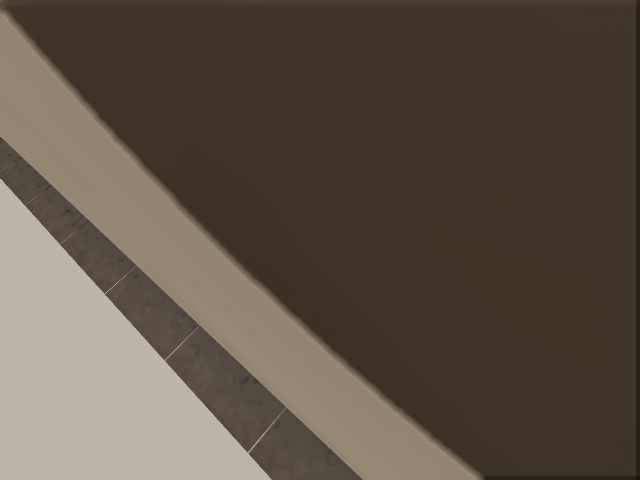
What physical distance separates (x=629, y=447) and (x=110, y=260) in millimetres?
1812

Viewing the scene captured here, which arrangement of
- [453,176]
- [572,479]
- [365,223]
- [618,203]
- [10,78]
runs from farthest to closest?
[572,479], [365,223], [453,176], [618,203], [10,78]

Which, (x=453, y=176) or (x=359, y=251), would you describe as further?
(x=359, y=251)

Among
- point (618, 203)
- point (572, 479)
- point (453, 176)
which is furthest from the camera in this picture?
point (572, 479)

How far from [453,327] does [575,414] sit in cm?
4.0

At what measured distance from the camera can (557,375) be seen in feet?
0.374

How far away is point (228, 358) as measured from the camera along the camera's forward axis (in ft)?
4.309

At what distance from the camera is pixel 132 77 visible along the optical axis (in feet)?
0.587

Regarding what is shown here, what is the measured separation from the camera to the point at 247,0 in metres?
0.089

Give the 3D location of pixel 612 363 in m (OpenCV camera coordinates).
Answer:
(0.064, 0.027, 0.093)

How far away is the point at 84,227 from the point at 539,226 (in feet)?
6.732

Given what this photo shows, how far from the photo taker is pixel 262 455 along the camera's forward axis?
1.124 metres

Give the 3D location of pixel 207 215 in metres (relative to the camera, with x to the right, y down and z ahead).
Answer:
(-0.073, -0.016, 0.280)

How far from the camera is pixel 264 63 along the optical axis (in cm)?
10.2

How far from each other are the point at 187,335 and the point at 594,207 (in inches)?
56.96

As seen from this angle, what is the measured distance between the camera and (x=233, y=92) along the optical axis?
0.409ft

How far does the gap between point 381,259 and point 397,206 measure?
0.034 metres

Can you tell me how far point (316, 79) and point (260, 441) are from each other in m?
1.210

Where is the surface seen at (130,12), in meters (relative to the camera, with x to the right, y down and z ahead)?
(-0.059, -0.071, 0.133)

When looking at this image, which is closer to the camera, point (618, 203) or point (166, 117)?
point (618, 203)

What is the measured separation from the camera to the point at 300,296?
0.865ft

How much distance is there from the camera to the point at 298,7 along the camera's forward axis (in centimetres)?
8.0

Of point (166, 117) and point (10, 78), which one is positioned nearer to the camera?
point (10, 78)
